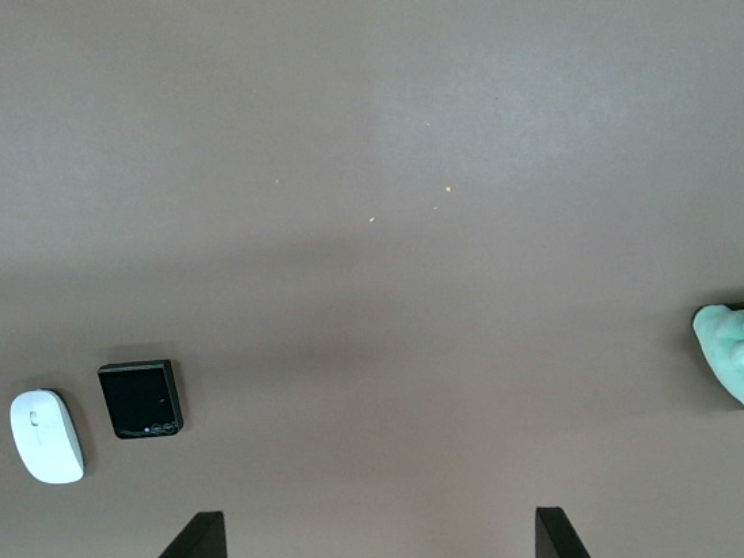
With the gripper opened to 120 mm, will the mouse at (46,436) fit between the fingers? Yes
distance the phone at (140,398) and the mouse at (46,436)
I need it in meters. 0.109
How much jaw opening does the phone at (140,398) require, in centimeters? 7.5
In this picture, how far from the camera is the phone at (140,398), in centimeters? 55.0
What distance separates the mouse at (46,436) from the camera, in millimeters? 551
